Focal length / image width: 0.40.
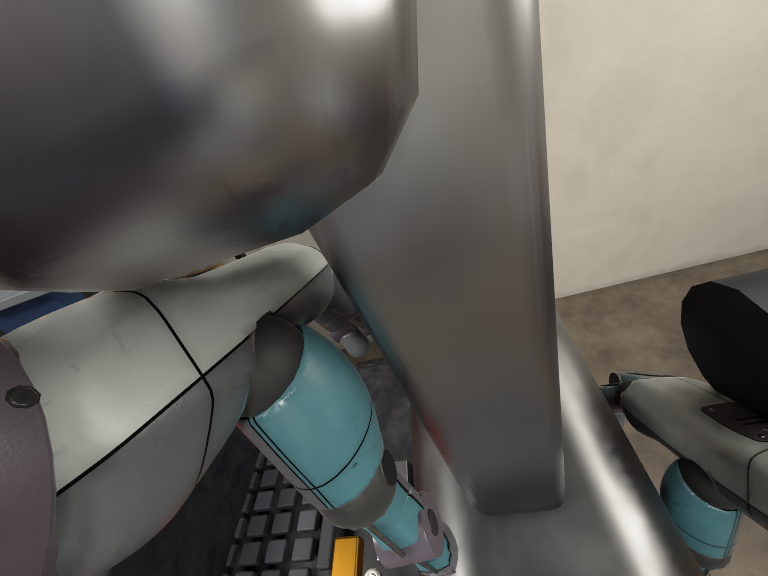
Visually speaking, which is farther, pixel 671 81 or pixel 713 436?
pixel 671 81

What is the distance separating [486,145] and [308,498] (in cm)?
11.2

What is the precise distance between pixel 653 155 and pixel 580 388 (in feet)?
6.460

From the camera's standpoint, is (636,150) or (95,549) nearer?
(95,549)

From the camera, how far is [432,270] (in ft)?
0.270

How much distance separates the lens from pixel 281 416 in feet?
0.295

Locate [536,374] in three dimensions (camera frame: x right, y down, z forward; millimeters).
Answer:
(51, 29, 110)

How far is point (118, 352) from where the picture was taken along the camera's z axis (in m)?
0.062

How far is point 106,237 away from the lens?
0.046 metres

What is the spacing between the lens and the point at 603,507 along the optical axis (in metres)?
0.189

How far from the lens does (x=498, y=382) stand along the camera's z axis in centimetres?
11.3

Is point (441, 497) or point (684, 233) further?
point (684, 233)

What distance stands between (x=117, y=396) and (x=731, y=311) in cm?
29.0

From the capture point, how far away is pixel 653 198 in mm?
1774

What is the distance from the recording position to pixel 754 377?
0.632ft

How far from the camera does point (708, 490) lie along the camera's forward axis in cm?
19.2

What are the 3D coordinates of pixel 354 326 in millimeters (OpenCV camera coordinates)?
(-22, 29, 246)

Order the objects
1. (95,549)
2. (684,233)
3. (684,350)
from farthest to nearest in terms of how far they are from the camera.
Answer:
(684,233) → (684,350) → (95,549)

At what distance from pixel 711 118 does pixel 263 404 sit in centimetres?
226.5

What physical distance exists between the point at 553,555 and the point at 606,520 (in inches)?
1.42

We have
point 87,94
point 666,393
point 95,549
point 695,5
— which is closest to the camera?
point 87,94

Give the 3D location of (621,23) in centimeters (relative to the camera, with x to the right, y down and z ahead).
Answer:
(94.8, -105.6, 130.8)
